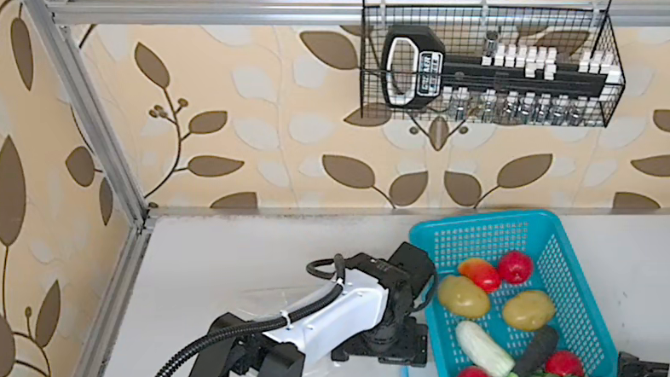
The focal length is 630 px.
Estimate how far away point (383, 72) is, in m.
0.85
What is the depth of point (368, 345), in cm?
86.5
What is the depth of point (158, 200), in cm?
125.8
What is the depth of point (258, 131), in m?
1.12
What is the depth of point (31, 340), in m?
0.93
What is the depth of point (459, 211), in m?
1.26
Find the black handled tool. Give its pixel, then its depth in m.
(417, 67), 0.847 m
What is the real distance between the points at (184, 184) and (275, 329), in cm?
73.9
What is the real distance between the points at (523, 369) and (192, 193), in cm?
72.9
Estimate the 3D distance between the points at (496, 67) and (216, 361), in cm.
53.7
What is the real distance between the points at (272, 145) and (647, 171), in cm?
70.2
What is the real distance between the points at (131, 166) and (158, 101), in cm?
17.2
